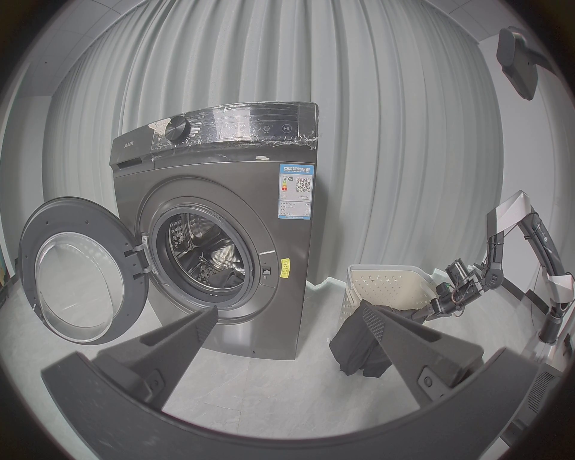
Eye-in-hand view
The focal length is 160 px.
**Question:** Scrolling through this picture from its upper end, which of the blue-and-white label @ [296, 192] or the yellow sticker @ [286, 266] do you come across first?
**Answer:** The blue-and-white label

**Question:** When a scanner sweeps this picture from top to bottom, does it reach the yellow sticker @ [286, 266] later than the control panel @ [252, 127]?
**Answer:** Yes

